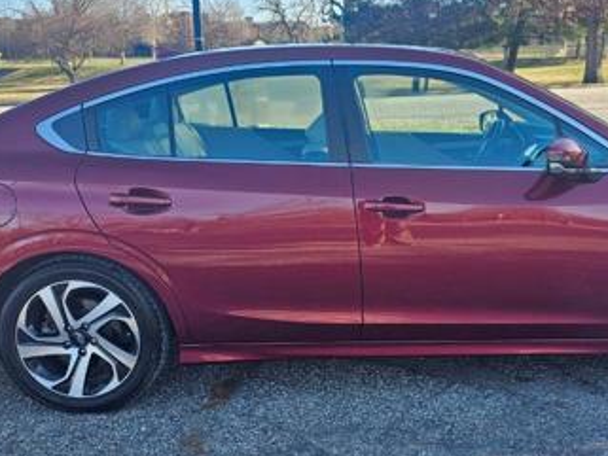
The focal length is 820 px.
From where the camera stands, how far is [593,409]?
11.5 ft

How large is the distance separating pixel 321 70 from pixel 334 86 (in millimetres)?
95

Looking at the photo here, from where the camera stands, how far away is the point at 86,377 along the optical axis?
3715 mm

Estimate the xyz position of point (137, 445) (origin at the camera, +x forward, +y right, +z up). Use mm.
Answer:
(3413, -682, -899)

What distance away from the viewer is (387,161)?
3585mm

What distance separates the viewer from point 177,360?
3759 mm

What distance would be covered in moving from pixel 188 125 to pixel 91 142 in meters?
0.42

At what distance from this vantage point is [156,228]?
11.7ft

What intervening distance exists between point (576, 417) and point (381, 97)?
1.68m

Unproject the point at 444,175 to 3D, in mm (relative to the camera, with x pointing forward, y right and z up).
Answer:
(3530, 612, 231)

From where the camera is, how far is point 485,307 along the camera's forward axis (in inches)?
140

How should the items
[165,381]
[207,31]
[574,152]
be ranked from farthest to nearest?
[207,31]
[165,381]
[574,152]

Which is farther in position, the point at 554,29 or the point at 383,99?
the point at 554,29

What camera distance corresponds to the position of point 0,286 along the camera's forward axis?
145 inches

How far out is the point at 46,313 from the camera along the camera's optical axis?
3.69m

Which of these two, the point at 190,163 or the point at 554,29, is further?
the point at 554,29

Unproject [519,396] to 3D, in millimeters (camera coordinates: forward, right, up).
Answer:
(3675, 997, -779)

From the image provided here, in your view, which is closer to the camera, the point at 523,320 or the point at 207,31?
the point at 523,320

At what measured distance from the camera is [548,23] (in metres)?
40.5

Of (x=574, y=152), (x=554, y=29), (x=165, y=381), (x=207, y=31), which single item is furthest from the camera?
(x=207, y=31)

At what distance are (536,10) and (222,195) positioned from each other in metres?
38.6

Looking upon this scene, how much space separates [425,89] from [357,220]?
78 centimetres

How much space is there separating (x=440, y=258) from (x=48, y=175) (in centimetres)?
172
